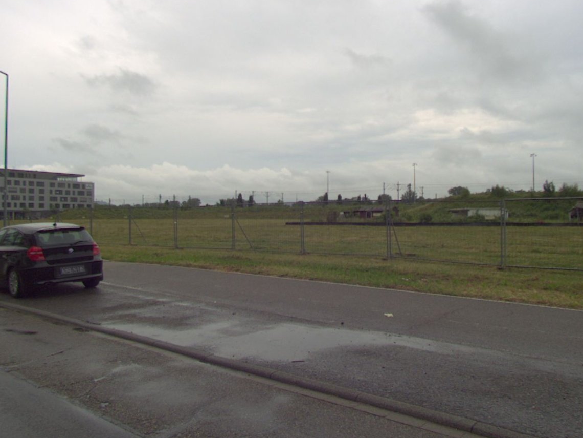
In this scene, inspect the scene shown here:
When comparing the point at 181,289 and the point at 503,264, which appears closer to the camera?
the point at 181,289

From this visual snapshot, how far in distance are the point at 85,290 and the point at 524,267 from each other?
11.1 metres

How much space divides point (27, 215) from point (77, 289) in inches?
938

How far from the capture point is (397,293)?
9.83 m

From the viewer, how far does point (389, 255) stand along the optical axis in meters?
18.1

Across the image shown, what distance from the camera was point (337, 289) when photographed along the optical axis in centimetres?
1040

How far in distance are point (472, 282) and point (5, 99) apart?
23.4m

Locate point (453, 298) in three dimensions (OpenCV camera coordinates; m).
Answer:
(2.92, 1.40, 9.24)

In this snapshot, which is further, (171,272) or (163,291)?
(171,272)

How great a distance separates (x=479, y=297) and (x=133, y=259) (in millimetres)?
12514

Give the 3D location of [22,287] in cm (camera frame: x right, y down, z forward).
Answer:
(-510, 126, 965)

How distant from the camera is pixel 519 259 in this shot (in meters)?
16.4

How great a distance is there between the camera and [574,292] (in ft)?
32.2

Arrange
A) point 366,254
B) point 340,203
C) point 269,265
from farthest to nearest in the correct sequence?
point 366,254
point 340,203
point 269,265

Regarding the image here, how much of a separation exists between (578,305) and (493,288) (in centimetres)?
224

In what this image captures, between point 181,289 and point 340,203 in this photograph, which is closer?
point 181,289

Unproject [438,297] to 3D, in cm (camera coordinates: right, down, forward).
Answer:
(270, 141, 946)

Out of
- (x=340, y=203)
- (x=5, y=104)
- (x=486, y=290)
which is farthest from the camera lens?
(x=5, y=104)

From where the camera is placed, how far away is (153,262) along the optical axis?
55.3 feet

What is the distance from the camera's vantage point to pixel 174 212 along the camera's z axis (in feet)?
74.3

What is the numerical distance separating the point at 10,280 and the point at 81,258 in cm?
141

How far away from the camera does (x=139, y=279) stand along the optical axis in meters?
12.7

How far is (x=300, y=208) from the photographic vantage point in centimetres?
1869
